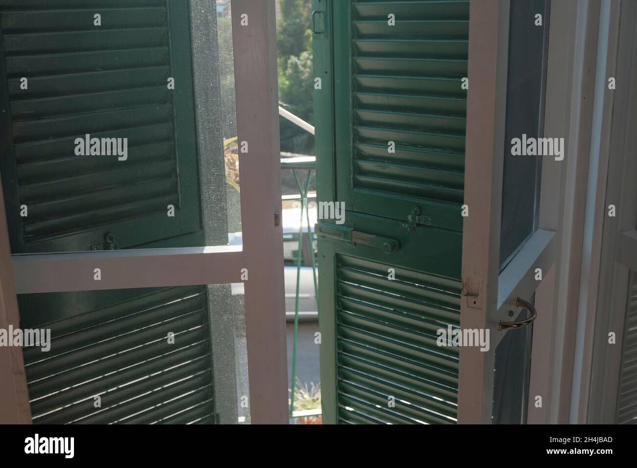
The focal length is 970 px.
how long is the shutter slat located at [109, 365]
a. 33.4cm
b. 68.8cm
a

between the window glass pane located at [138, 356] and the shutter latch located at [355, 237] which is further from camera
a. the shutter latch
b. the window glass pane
a

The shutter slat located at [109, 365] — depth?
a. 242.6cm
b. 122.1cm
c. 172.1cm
c

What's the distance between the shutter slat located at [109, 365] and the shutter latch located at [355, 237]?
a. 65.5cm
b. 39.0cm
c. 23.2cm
a

